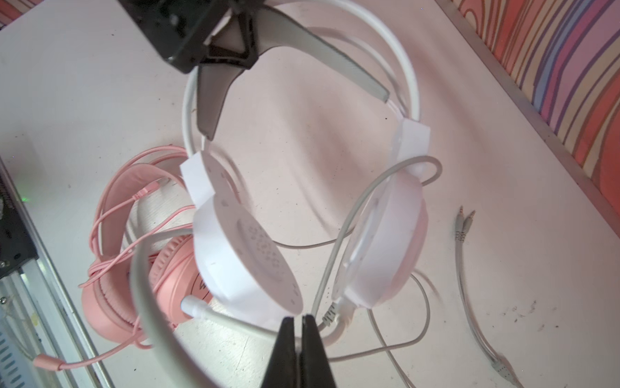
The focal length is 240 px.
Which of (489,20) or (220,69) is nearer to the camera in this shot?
(220,69)

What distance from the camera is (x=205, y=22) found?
4.49 inches

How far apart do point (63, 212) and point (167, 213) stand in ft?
0.541

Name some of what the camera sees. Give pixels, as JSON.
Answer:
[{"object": "grey cable", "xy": [337, 247]}]

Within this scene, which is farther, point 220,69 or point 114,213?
point 114,213

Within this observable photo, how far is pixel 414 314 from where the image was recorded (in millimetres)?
337

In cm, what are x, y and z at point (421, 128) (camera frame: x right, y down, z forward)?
(7.6, -4.2, 16.5)

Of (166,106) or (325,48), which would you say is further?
(166,106)

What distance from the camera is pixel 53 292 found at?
0.335 m

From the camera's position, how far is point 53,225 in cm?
34.3

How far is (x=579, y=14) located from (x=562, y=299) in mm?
340

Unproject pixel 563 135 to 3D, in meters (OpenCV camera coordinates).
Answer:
(0.384, -0.083, 0.377)

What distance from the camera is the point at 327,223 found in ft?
1.140

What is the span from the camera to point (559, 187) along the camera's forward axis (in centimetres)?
35.7

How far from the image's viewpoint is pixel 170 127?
0.359m

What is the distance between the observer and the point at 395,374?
0.329 m

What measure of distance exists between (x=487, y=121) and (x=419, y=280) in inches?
9.63

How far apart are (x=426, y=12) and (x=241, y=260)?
1.486ft
